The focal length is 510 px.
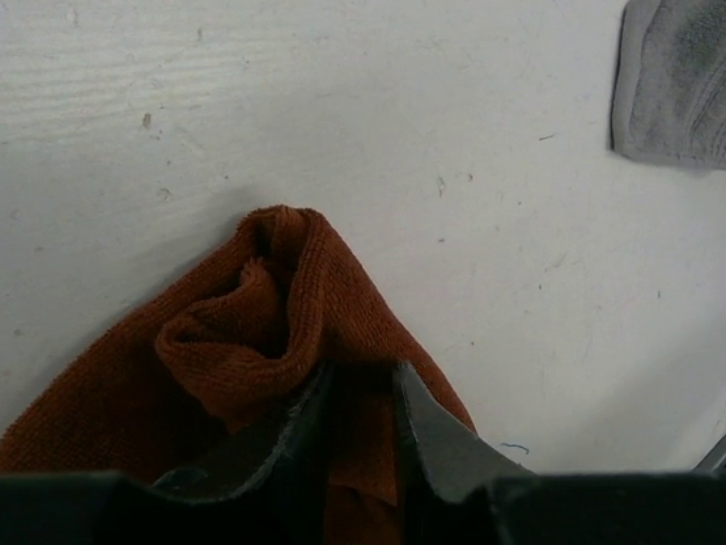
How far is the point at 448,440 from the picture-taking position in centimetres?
8.6

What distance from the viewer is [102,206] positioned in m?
0.131

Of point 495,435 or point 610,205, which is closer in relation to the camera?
point 495,435

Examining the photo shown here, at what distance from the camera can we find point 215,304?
128mm

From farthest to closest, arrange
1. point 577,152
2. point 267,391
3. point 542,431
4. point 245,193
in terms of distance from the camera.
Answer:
1. point 542,431
2. point 577,152
3. point 245,193
4. point 267,391

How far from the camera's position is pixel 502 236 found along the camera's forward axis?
0.212 m

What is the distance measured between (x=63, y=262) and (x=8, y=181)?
2.1 centimetres

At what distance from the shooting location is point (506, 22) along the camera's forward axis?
0.194 meters

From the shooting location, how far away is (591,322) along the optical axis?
0.259m

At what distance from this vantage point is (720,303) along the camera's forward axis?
344 mm

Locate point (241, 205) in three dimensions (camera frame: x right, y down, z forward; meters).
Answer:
(-0.035, -0.019, 0.150)

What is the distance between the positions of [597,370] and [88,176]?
0.828 ft

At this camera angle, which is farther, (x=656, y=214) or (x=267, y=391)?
(x=656, y=214)

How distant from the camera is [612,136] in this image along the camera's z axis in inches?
9.57

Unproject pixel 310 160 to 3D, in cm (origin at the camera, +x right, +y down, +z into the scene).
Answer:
(-1.6, -3.5, 16.0)

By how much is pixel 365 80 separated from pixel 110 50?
2.89 inches

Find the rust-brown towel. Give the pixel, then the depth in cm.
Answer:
(246, 325), 13.0 cm

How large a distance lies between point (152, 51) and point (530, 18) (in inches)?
5.72
